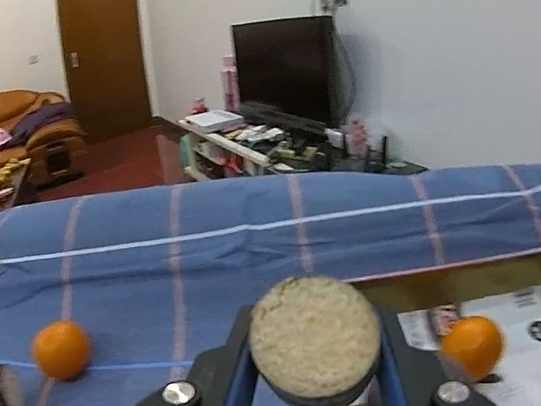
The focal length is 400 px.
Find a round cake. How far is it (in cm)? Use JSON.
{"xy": [314, 329], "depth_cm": 9.6}
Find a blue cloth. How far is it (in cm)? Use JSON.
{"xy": [155, 270], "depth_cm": 26.1}
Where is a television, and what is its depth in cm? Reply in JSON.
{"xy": [286, 58], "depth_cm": 164.4}
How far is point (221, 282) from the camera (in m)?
0.259
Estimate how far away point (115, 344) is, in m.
0.233
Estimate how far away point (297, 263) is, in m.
0.266
